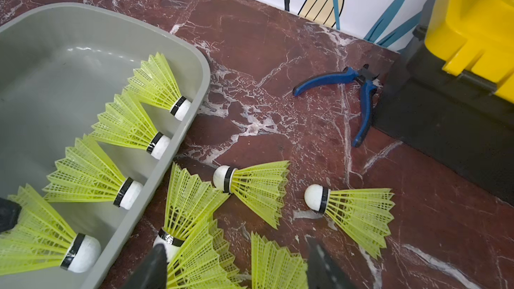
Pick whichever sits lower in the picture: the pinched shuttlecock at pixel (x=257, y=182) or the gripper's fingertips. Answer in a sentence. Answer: The gripper's fingertips are lower in the picture.
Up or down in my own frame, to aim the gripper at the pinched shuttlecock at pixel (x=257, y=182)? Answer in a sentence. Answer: Move down.
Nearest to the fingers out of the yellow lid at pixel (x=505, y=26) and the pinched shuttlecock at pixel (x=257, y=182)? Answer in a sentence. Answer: That's the pinched shuttlecock.
